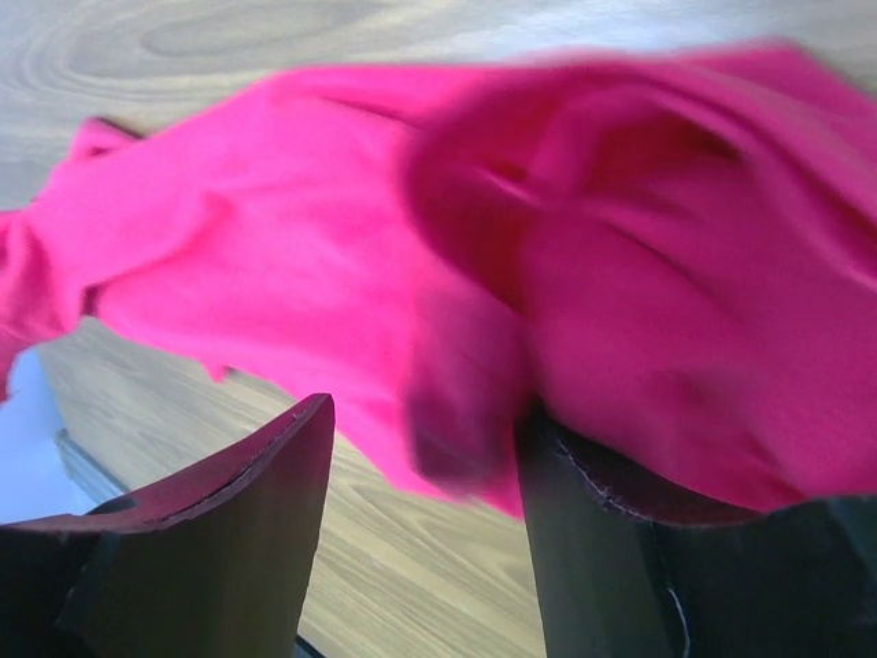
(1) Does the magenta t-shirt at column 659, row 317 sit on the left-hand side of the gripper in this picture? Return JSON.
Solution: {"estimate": false}
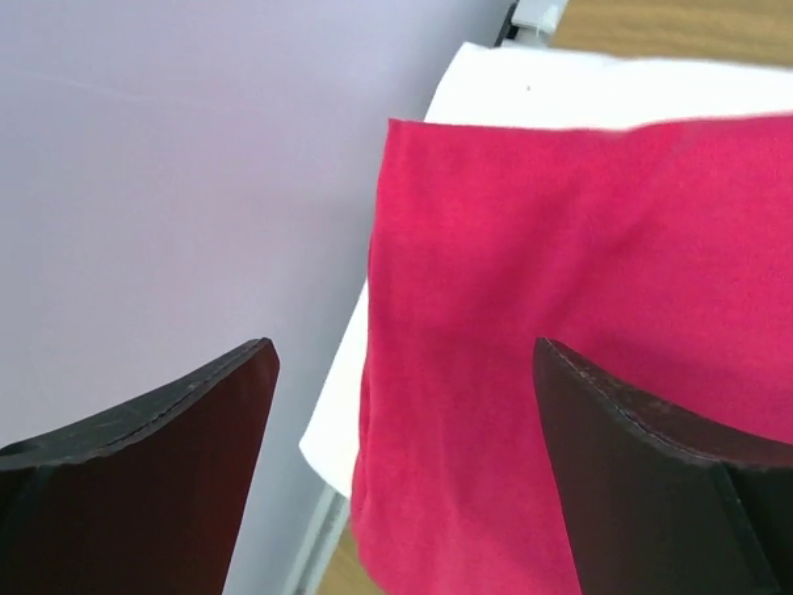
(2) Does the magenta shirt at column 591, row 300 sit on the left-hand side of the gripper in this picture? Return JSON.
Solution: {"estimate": false}
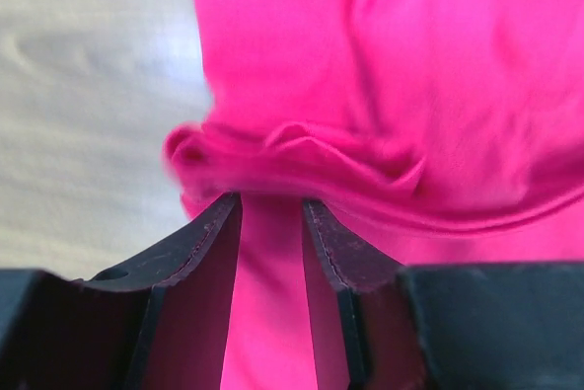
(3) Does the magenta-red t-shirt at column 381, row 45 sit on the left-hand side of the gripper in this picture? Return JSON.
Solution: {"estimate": false}
